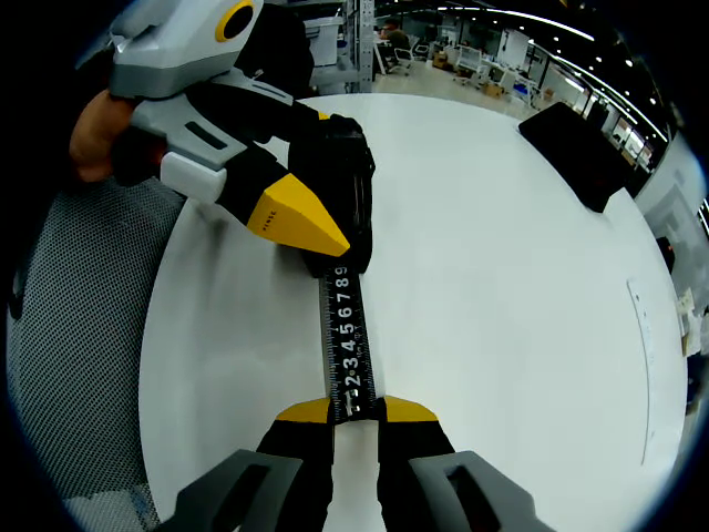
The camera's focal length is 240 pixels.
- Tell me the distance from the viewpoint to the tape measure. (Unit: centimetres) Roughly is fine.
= 11
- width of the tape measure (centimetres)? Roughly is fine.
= 2
